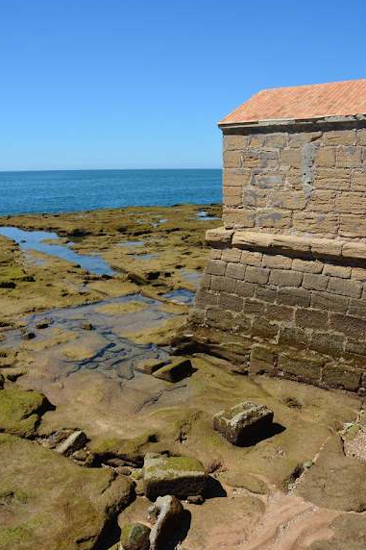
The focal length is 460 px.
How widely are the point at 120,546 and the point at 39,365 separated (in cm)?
538

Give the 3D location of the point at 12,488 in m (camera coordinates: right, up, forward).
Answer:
(-1.96, -2.44, 5.23)

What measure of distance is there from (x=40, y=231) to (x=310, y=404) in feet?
91.4

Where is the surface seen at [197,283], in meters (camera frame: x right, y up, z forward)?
(0.51, -0.29, 16.14)

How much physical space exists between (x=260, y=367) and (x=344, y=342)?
159 centimetres

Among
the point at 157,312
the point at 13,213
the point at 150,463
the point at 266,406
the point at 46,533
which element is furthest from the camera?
the point at 13,213

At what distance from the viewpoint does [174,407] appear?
24.7ft

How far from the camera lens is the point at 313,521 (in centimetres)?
480

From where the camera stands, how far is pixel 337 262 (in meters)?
7.30

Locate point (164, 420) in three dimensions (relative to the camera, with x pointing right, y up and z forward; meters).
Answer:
(-0.28, -2.22, 6.98)

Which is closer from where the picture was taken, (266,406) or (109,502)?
(109,502)

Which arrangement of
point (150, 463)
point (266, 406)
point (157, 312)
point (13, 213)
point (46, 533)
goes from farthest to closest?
1. point (13, 213)
2. point (157, 312)
3. point (266, 406)
4. point (150, 463)
5. point (46, 533)

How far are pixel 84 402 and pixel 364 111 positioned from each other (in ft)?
21.1

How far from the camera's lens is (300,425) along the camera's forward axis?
6718 millimetres

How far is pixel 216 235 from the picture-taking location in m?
8.48

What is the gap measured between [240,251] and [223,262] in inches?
17.4

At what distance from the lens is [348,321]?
23.7 ft

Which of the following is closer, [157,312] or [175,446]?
[175,446]

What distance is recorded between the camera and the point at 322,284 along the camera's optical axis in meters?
7.45

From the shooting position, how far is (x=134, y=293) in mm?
15017

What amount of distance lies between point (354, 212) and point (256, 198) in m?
1.66

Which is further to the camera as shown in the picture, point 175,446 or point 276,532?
point 175,446

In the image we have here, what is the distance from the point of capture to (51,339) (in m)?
10.9
